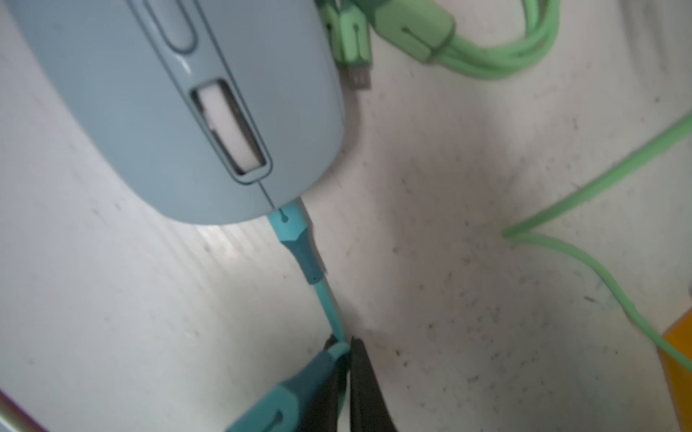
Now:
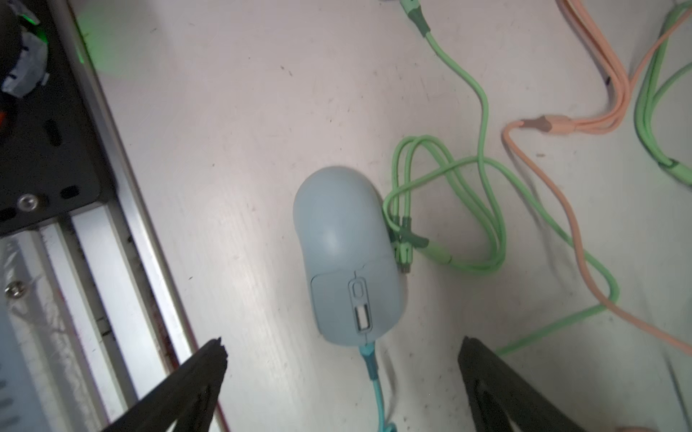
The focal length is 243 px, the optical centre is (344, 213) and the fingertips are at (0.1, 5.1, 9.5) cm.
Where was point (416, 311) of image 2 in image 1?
[397, 168]
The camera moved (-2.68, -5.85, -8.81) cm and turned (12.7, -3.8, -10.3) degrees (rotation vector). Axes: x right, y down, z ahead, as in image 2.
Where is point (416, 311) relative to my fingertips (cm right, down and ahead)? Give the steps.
Match in image 1: (397, 168)
Lens distortion: small, but non-square pixels can throw off triangulation
Depth ~ 17.8 cm
Right of the camera ~ 5.3 cm
Down from the camera ~ 6.7 cm
From the fingertips = (right, down, depth) - fingertips = (5.3, 6.7, 17.8) - (0.1, 5.1, 9.5) = (5.2, 1.6, 8.3) cm
Between the fingers? no
